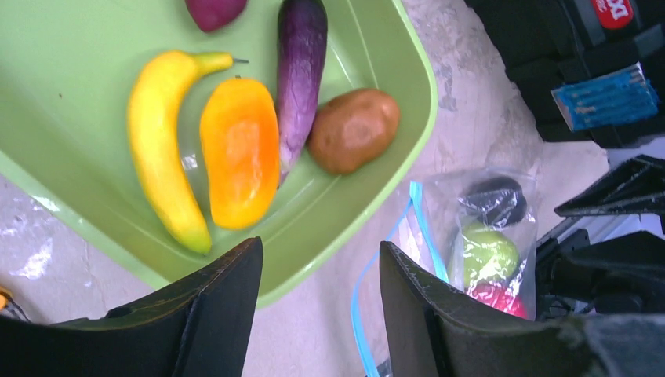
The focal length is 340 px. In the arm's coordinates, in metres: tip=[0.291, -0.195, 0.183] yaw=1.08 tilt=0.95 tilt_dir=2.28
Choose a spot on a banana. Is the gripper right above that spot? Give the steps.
Banana: at (172, 72)
Spot straight below the gripper: (251, 224)
Offset right in the image ≈ -0.058 m
Offset up in the image ≈ 0.111 m
Image right, in the arm's axes = (cos(yaw), sin(yaw)) = (cos(1.08), sin(1.08)) = (0.471, 0.882)
Image up, in the arm's axes = (-sin(yaw), cos(yaw)) = (-0.882, 0.471)
Move = offset right × image right + offset up × image up = -0.058 × (0.471, 0.882) + 0.111 × (-0.882, 0.471) = (-0.125, 0.001) m
New position = tip + move = (0.291, -0.195) + (-0.125, 0.001) = (0.166, -0.194) m
Length of the move = √((-0.125)² + 0.001²) = 0.125 m
Lined up (within 0.02 m)? 0.125 ≥ 0.02, so no
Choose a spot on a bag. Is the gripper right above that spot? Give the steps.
Bag: at (460, 212)
Spot straight below the gripper: (251, 224)
Offset right in the image ≈ 0.250 m
Offset up in the image ≈ 0.005 m
Image right, in the arm's axes = (cos(yaw), sin(yaw)) = (cos(1.08), sin(1.08)) = (0.471, 0.882)
Image up, in the arm's axes = (-sin(yaw), cos(yaw)) = (-0.882, 0.471)
Move = offset right × image right + offset up × image up = 0.250 × (0.471, 0.882) + 0.005 × (-0.882, 0.471) = (0.113, 0.223) m
New position = tip + move = (0.291, -0.195) + (0.113, 0.223) = (0.404, 0.028) m
Length of the move = √(0.113² + 0.223²) = 0.250 m
Lined up (within 0.02 m)? 0.250 ≥ 0.02, so no
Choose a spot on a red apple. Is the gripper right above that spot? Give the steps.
Red apple: at (495, 296)
Spot straight below the gripper: (251, 224)
Offset right in the image ≈ 0.280 m
Offset up in the image ≈ -0.091 m
Image right, in the arm's axes = (cos(yaw), sin(yaw)) = (cos(1.08), sin(1.08)) = (0.471, 0.882)
Image up, in the arm's axes = (-sin(yaw), cos(yaw)) = (-0.882, 0.471)
Move = offset right × image right + offset up × image up = 0.280 × (0.471, 0.882) + (-0.091) × (-0.882, 0.471) = (0.212, 0.204) m
New position = tip + move = (0.291, -0.195) + (0.212, 0.204) = (0.503, 0.009) m
Length of the move = √(0.212² + 0.204²) = 0.294 m
Lined up (within 0.02 m)? 0.294 ≥ 0.02, so no
